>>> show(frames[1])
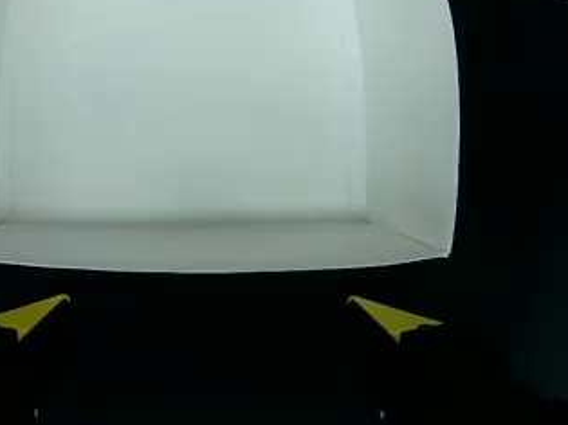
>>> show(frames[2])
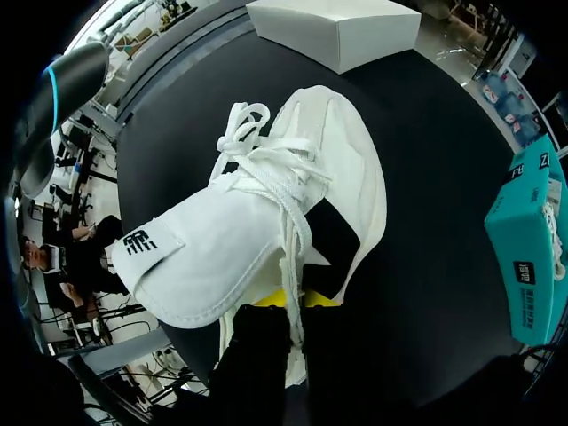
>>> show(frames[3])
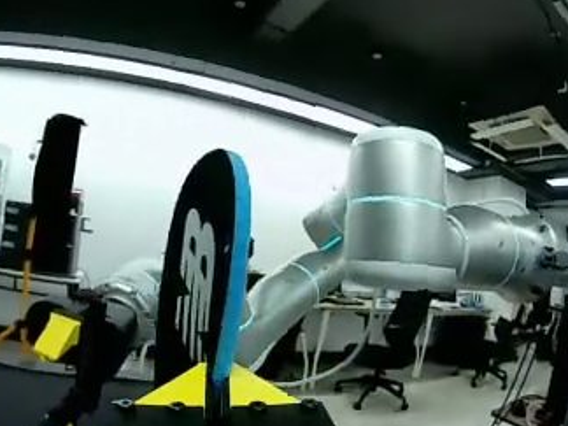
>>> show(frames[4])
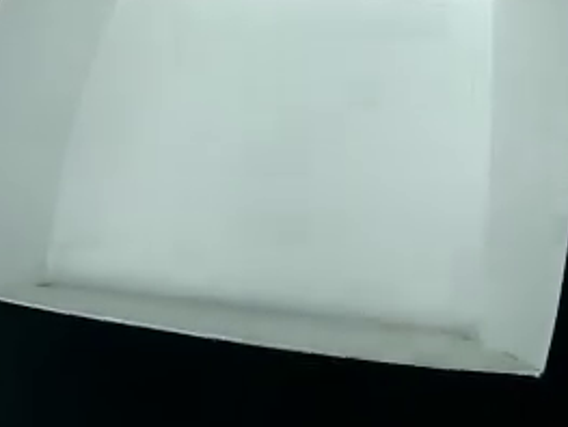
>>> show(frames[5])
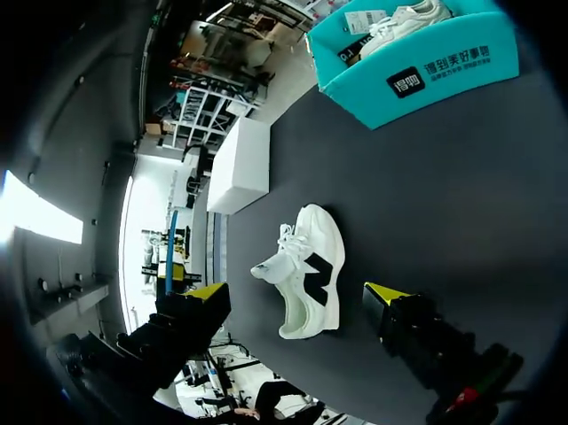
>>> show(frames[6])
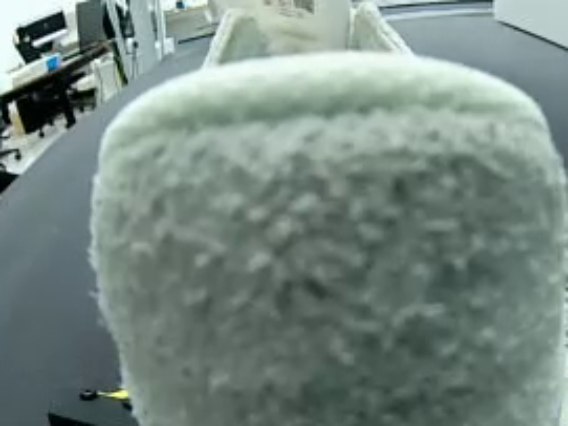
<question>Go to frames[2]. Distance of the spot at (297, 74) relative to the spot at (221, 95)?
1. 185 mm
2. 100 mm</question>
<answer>1.</answer>
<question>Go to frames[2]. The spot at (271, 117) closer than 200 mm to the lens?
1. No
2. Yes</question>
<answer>1.</answer>
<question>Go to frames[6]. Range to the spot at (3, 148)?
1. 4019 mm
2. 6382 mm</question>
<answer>1.</answer>
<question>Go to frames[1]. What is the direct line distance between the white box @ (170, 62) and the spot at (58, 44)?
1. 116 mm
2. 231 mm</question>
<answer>1.</answer>
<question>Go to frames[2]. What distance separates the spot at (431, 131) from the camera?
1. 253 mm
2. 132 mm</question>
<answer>1.</answer>
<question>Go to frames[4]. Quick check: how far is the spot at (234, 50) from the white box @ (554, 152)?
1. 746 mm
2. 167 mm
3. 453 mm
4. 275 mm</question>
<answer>4.</answer>
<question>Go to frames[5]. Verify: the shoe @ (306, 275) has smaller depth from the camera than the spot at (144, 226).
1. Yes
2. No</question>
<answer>1.</answer>
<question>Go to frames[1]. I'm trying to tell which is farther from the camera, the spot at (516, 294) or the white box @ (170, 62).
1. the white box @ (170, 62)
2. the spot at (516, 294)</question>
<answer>2.</answer>
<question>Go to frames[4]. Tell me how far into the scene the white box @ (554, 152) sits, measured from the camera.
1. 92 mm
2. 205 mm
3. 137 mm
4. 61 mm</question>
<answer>2.</answer>
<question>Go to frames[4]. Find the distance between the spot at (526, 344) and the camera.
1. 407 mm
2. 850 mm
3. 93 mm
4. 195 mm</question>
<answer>4.</answer>
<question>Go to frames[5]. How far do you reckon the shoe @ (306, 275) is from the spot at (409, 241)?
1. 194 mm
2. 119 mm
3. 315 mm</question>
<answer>1.</answer>
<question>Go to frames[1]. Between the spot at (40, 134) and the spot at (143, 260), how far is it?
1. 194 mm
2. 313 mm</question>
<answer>1.</answer>
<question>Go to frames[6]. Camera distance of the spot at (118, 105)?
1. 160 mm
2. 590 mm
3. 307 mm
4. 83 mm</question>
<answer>2.</answer>
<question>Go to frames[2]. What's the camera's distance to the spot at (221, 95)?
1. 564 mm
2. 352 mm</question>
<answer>2.</answer>
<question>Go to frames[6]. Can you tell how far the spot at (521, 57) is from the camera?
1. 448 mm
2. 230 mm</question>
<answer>1.</answer>
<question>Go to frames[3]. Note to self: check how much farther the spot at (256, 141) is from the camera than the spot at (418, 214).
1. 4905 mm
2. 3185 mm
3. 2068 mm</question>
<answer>2.</answer>
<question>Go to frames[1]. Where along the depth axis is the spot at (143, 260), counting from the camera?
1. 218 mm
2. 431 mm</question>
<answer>1.</answer>
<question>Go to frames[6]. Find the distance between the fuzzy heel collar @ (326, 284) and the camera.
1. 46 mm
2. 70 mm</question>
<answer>1.</answer>
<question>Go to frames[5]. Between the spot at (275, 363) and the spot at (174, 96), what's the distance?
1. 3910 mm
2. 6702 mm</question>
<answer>1.</answer>
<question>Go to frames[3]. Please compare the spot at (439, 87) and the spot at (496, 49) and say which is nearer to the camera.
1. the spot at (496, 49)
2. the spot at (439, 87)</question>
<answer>1.</answer>
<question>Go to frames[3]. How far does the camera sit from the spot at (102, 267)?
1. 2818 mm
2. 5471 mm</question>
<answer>1.</answer>
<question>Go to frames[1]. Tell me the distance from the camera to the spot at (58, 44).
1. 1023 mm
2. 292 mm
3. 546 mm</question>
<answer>2.</answer>
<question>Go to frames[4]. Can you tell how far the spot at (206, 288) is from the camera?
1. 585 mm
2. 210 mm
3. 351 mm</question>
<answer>3.</answer>
